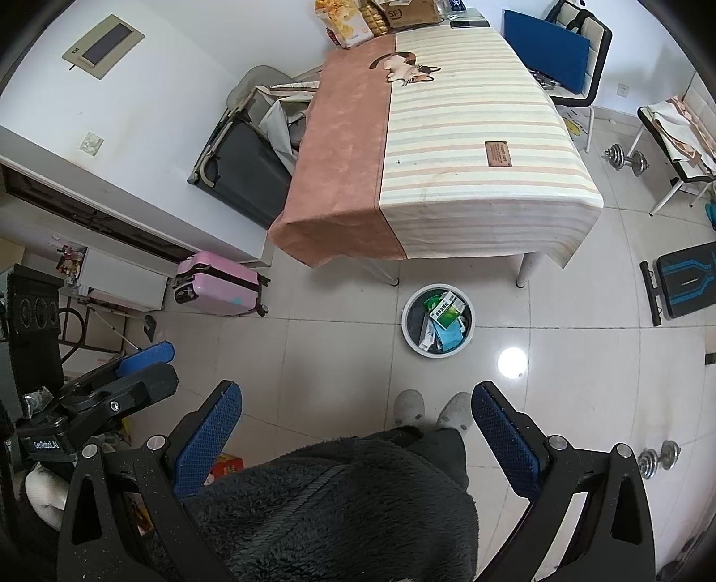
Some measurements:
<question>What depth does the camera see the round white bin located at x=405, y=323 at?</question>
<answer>around 35.6 inches</answer>
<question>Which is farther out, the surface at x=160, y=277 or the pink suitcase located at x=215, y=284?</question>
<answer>the surface at x=160, y=277</answer>
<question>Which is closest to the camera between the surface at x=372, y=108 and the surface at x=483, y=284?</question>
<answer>the surface at x=372, y=108</answer>
